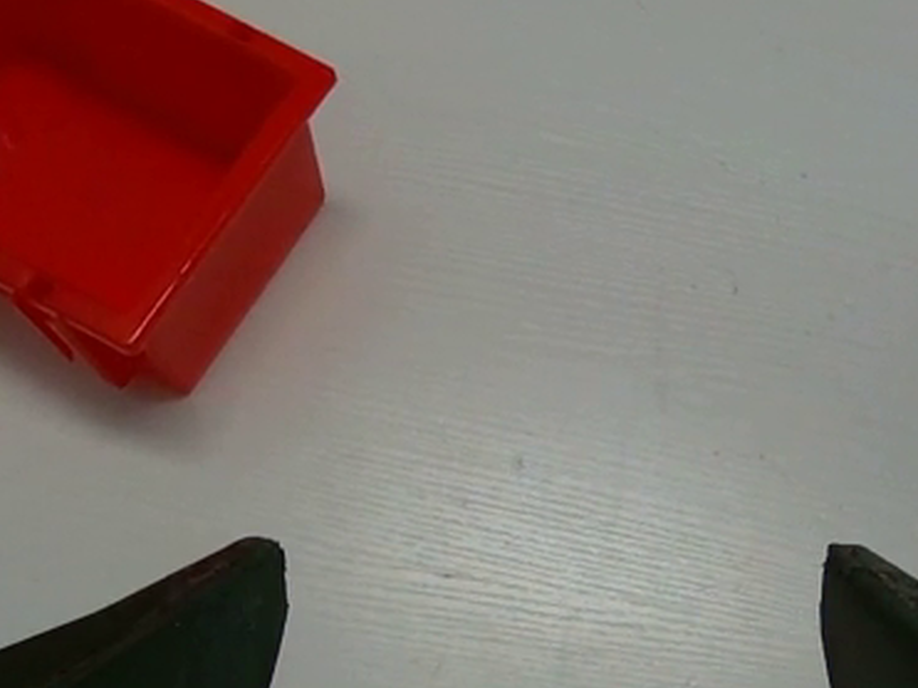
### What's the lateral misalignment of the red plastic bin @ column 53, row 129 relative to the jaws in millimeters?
The side offset from the fingertips to the red plastic bin works out to 213 millimeters left.

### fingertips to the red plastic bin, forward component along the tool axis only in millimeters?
Along the gripper's pointing direction, the red plastic bin lies ahead of the fingertips by 268 millimeters.

